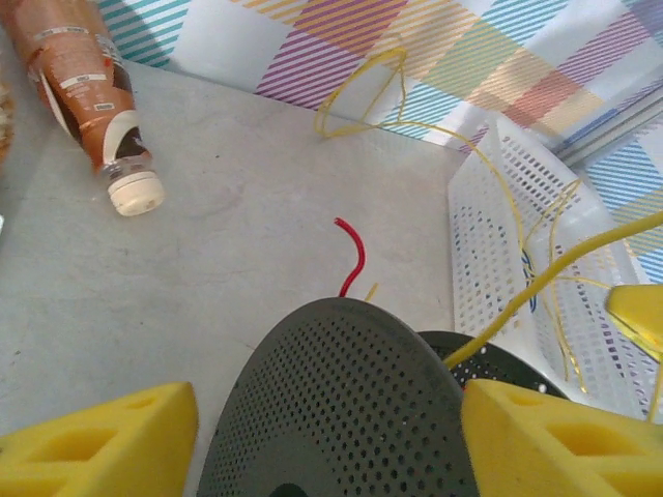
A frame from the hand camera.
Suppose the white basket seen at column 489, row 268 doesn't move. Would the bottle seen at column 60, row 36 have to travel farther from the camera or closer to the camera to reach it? farther
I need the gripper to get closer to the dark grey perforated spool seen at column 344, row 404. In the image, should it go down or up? down
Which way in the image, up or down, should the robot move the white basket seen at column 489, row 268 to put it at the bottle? up
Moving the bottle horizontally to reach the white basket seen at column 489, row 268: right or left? right
